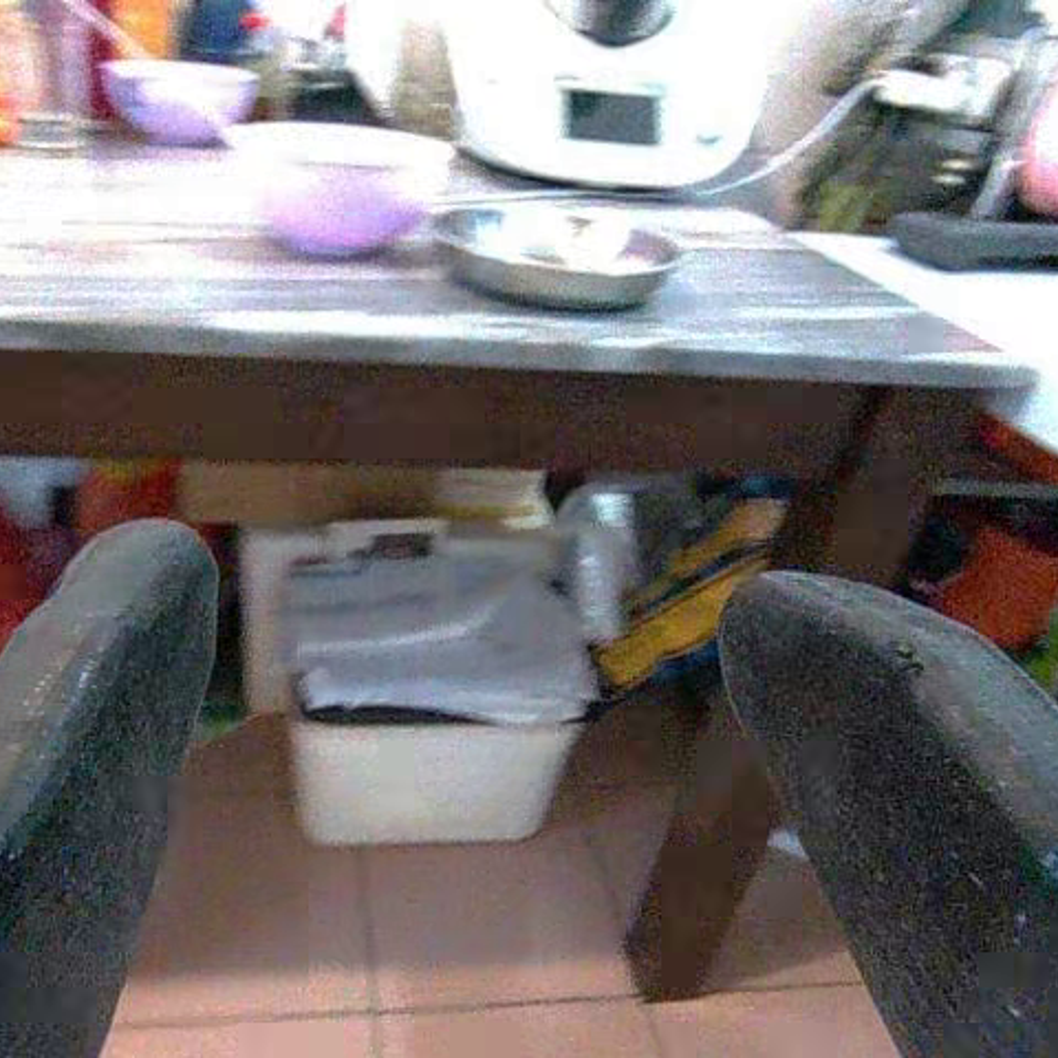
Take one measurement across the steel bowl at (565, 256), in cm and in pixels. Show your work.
Real size ≈ 14.6 cm
Opposite edges: (439, 246), (675, 265)
Size in pixels = √((675 − 439)² + (265 − 246)²) = 237 px
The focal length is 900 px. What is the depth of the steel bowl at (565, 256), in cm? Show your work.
Depth = focal length × real size ÷ size in pixels = 900 × 14.6 ÷ 237 = 55.4 cm
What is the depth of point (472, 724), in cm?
93.2
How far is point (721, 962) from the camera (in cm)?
95.8
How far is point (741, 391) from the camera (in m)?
0.521
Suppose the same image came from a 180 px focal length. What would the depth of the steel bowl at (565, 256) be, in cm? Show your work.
Depth = focal length × real size ÷ size in pixels = 180 × 14.6 ÷ 237 = 11.1 cm
